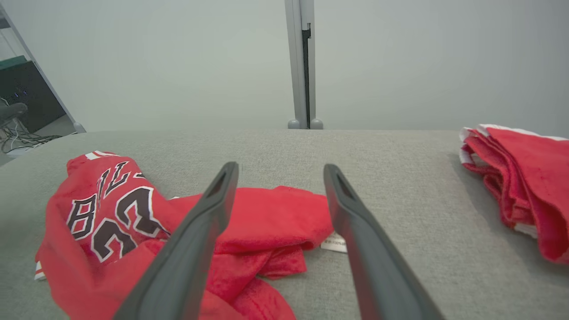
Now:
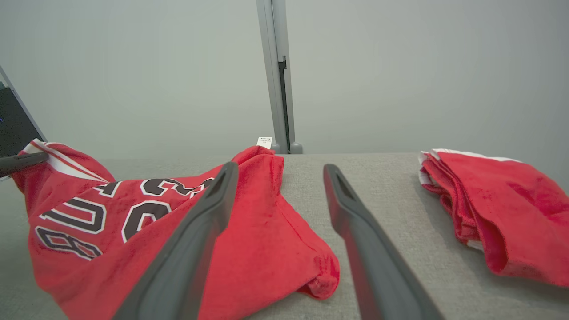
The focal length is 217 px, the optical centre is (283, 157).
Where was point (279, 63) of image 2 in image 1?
[303, 31]
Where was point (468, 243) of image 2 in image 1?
[516, 227]
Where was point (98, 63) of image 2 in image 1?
[115, 32]
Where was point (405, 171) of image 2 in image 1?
[441, 149]
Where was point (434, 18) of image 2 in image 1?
out of view
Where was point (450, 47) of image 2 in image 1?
[495, 15]
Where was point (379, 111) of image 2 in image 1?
[409, 87]
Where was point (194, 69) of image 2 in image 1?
[212, 38]
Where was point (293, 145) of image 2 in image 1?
[313, 121]
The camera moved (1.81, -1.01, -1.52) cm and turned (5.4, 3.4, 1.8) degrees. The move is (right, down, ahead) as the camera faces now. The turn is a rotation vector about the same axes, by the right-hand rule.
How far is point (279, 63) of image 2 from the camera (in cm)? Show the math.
Match in image 1: (303, 31)
Lens distortion: small
Without the rotation = (303, 31) rotated by (-5.4, -3.4, -1.8) degrees = (286, 57)
Disparity in x = 286 - 279 = 7 px, too small to triangulate
Depth ≈ 58.1 cm
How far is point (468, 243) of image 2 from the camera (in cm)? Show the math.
Match in image 1: (516, 227)
Lens distortion: too large to triangulate
Depth ≈ 19.5 cm
